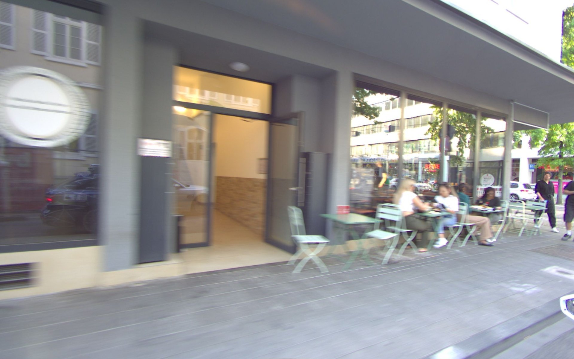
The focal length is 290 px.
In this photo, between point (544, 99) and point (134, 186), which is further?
point (544, 99)

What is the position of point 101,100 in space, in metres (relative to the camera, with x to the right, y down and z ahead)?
(-2.15, -0.90, 3.36)

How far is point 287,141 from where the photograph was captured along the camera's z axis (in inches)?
325

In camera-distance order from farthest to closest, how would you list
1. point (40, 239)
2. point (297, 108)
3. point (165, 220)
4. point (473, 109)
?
point (40, 239) → point (473, 109) → point (297, 108) → point (165, 220)

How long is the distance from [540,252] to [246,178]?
632 cm

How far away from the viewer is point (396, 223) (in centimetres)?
544

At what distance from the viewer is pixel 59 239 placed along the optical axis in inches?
329

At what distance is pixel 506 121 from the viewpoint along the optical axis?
815 cm

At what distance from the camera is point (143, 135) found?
407 cm

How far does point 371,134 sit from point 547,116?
123 ft

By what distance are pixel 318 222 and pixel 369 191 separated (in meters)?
1.61

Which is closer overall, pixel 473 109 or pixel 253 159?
pixel 253 159

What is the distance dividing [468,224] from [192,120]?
8759 mm

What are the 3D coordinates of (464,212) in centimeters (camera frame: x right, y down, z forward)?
(371, 62, 624)

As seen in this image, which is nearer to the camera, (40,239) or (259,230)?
(259,230)

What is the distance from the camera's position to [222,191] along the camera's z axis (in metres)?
8.63

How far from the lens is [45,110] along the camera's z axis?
124 inches

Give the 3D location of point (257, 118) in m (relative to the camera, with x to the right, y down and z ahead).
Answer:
(-0.62, -1.21, 5.83)

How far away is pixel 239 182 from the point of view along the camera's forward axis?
7.46 meters

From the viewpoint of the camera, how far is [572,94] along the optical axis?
741cm

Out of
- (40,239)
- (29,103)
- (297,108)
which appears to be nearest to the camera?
(29,103)

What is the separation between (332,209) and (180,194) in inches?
325

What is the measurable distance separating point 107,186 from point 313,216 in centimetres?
306
